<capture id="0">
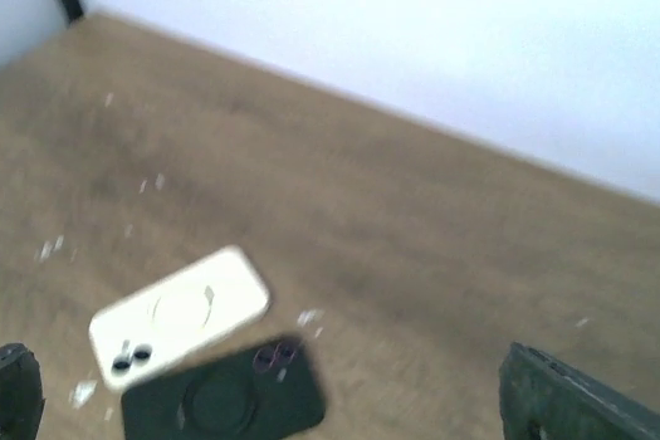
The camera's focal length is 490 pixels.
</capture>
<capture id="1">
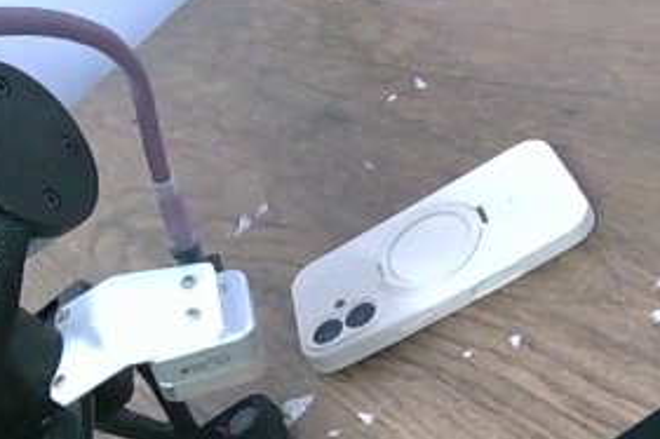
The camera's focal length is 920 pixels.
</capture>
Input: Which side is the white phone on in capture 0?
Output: left
